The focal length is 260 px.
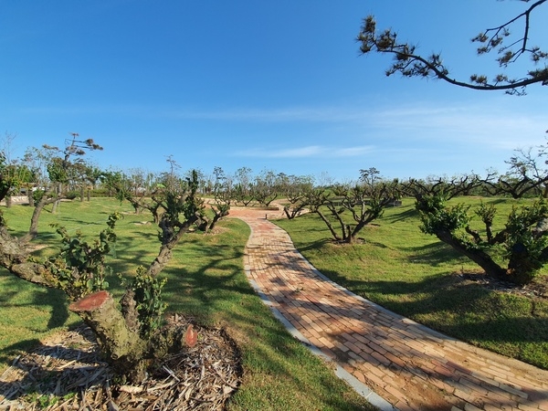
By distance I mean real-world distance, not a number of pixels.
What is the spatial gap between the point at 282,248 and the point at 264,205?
20.1 m

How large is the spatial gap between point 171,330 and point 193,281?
11.4 feet

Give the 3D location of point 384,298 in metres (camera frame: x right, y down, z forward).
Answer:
(2.27, 1.90, 5.32)

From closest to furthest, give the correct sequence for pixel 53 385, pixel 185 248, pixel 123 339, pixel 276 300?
1. pixel 123 339
2. pixel 53 385
3. pixel 276 300
4. pixel 185 248

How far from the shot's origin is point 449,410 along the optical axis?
8.68ft

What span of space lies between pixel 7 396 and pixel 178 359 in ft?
5.32

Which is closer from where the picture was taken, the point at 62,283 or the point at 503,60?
the point at 62,283

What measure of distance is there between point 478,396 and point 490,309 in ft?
6.73

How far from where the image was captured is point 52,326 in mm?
3918

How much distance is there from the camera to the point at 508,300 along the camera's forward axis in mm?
4332

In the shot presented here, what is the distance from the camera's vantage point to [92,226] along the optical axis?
42.4ft

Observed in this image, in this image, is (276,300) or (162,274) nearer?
(276,300)

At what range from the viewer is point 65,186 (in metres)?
18.2

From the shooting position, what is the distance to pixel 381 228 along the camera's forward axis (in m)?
12.7

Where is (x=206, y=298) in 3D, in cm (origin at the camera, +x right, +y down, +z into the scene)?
(-133, 184, 516)

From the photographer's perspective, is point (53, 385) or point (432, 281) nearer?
point (53, 385)

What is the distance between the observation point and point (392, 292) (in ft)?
18.2

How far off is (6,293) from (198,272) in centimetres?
361

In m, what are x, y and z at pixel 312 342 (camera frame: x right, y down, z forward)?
(0.57, 2.01, 3.80)

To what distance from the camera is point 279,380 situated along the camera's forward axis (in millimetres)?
2955

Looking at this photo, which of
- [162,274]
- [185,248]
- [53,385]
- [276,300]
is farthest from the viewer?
[185,248]

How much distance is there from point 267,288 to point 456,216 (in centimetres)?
429

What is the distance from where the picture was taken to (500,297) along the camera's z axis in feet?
14.5
